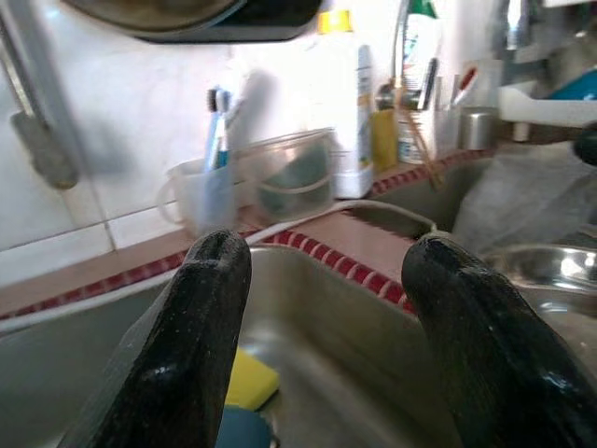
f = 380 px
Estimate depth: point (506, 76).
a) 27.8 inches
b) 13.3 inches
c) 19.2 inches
a
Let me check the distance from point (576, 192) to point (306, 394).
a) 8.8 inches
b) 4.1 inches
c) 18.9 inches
c
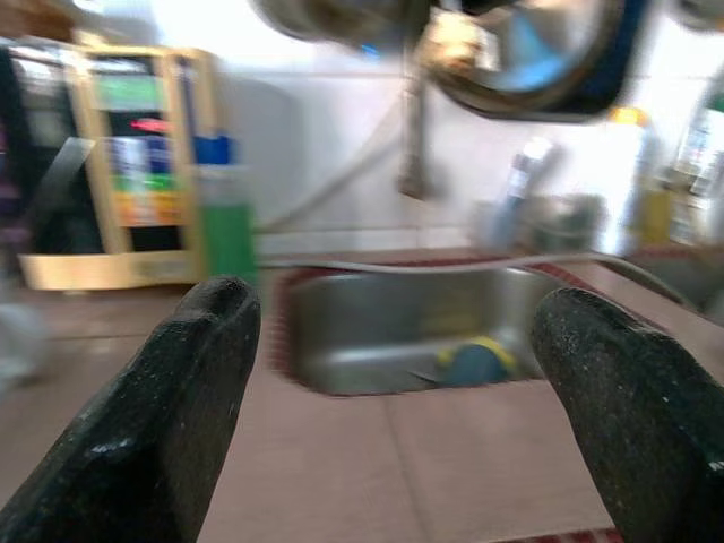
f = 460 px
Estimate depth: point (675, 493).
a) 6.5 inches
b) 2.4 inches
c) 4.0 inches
b
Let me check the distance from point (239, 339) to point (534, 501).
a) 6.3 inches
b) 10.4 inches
b
